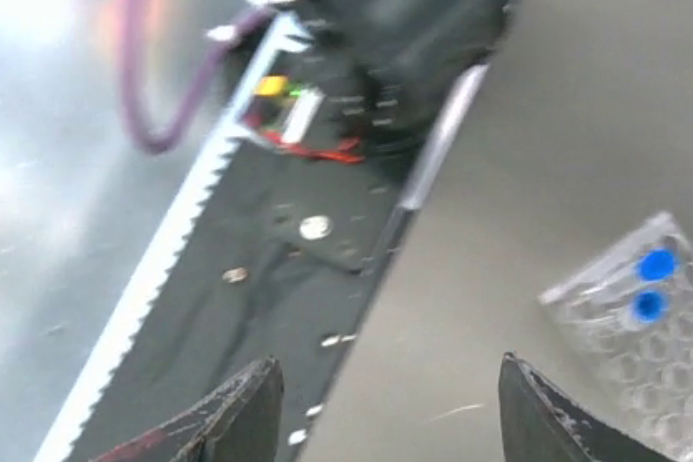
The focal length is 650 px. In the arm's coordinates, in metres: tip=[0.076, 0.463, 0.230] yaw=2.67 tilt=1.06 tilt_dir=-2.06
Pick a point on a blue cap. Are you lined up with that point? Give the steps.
Blue cap: pixel (657, 265)
Spot straight below the gripper: (386, 395)
Gap right in the image ~ 0.119 m
Gap up in the image ~ 0.056 m
Image right, in the arm's axes = (cos(yaw), sin(yaw)) = (cos(2.67), sin(2.67)) = (-0.891, 0.454)
Image up, in the arm's axes = (-sin(yaw), cos(yaw)) = (-0.454, -0.891)
Move = gap right * image right + gap up * image up = 0.119 * (-0.891, 0.454) + 0.056 * (-0.454, -0.891) = (-0.131, 0.004) m
New position = tip + move = (0.076, 0.463) + (-0.131, 0.004) = (-0.055, 0.467) m
Distance to move = sqrt((-0.131)**2 + 0.004**2) = 0.131 m
Lined up (within 0.02 m)? 0.131 >= 0.02, so no
